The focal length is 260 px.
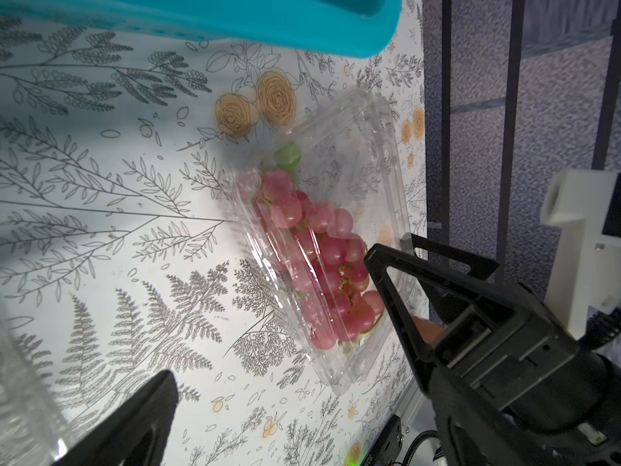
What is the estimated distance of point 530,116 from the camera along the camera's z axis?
1.211 feet

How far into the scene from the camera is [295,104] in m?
0.21

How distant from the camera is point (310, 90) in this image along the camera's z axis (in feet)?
0.73

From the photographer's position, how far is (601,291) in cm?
14.3

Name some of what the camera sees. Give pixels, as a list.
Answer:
- clear container (352, 169)

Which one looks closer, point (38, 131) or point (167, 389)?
point (167, 389)

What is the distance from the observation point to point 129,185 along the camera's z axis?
0.14 m

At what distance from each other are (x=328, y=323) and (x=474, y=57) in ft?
1.40

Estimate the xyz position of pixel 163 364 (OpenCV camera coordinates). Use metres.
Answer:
(-0.091, 0.076, 0.158)

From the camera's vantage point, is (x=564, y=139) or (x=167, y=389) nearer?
(x=167, y=389)

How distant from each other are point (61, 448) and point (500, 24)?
574 millimetres

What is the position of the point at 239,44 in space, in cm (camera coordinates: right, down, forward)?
(-4.8, -11.7, 17.1)

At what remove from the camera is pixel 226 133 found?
172 millimetres

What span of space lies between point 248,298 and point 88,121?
138 mm

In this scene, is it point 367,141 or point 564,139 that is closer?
point 367,141

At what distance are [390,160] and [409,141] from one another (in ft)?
0.19

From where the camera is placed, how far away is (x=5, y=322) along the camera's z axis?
0.355 feet

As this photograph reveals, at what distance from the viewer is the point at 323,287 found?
170 millimetres
